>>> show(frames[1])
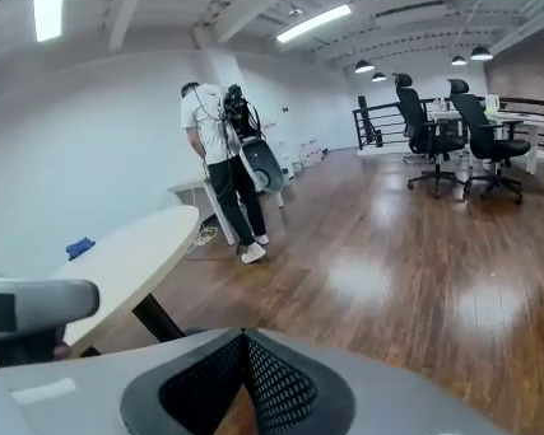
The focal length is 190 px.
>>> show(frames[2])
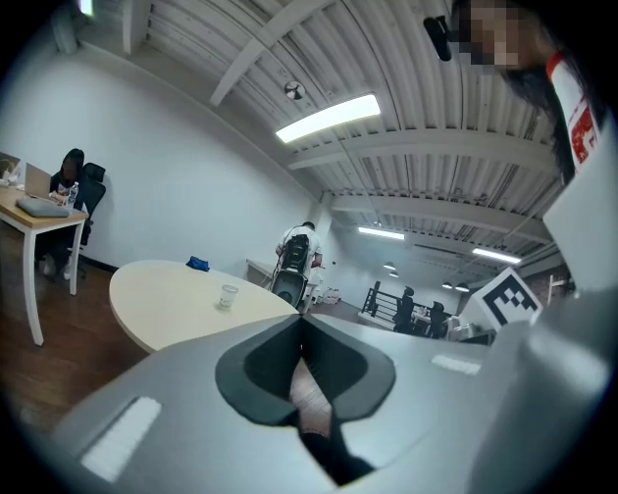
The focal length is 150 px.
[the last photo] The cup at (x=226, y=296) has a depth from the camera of fifty-two centimetres.
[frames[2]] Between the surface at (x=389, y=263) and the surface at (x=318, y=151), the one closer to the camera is the surface at (x=318, y=151).
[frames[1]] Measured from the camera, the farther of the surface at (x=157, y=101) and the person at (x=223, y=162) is the surface at (x=157, y=101).
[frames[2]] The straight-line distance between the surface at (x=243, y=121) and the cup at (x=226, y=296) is two hundred thirty-six centimetres.
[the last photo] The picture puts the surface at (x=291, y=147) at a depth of two hundred twenty-one centimetres.
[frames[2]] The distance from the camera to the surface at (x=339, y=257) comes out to four hundred sixty-two centimetres.
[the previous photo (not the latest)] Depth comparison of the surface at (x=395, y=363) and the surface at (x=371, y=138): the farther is the surface at (x=371, y=138).
